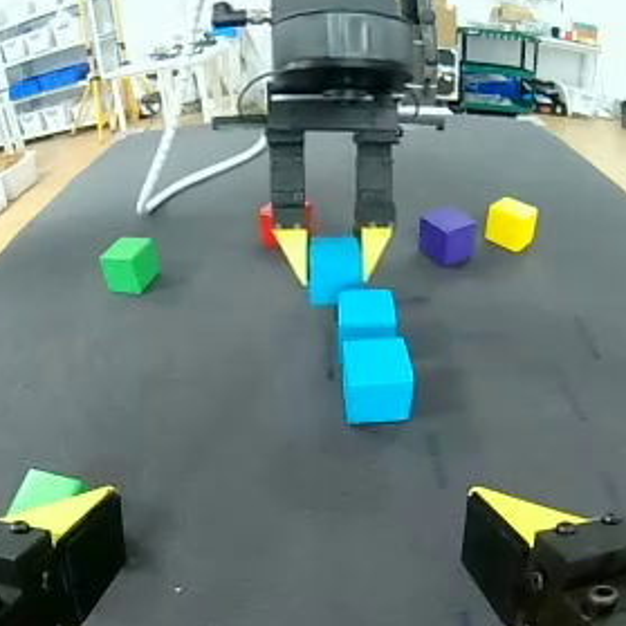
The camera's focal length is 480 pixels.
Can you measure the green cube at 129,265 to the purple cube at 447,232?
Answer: 223 mm or so.
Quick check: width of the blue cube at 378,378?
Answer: It's about 33 mm across.
